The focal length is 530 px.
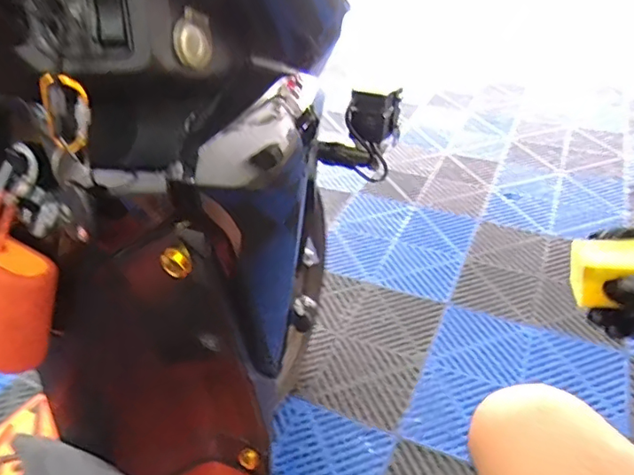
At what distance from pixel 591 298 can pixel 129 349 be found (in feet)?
1.39

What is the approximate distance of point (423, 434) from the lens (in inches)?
39.59

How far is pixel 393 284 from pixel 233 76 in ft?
3.20

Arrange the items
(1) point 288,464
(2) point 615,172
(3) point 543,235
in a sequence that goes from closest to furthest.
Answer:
(1) point 288,464 → (3) point 543,235 → (2) point 615,172

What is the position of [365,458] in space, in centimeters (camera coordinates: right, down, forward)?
(9.0, 40.7, 97.2)

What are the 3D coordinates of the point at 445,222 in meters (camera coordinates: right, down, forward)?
(0.372, -0.042, 1.530)

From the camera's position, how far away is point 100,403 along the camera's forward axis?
58.4 centimetres

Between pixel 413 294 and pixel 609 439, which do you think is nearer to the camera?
pixel 609 439

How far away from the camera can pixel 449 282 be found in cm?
135.4

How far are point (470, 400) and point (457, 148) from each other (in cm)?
103.3

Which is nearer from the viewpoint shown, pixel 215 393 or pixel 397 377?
pixel 215 393

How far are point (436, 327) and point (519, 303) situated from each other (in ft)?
0.72

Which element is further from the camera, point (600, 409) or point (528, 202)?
point (528, 202)

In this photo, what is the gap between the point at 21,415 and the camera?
0.73 metres

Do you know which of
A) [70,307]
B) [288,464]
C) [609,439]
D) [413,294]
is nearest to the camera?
[609,439]

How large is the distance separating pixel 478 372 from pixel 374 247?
0.46m

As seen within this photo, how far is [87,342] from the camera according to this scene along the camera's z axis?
0.54 metres

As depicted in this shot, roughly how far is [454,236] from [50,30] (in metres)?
1.27

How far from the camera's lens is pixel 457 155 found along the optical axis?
1843 mm

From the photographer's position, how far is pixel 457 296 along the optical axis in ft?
4.30

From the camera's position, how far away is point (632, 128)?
1.94 m

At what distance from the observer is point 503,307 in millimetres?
1269

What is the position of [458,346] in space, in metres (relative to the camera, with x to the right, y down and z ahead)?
(0.318, 0.244, 1.185)
